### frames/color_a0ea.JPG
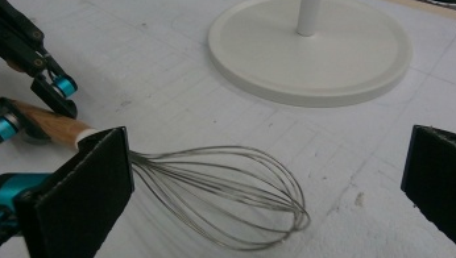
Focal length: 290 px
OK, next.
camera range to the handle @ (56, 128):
204mm
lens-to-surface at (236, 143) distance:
216mm
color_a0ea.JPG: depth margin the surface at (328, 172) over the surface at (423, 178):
110mm
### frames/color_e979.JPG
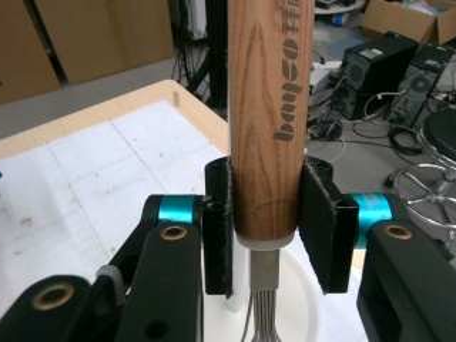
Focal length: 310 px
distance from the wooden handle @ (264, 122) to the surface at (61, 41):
2090mm
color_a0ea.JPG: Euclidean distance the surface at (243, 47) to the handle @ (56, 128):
178mm
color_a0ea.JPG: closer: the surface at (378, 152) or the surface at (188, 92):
the surface at (378, 152)
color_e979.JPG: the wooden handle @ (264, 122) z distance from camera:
80mm
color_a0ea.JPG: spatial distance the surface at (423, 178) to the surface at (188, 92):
204mm
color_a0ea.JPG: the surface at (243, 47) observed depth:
285mm
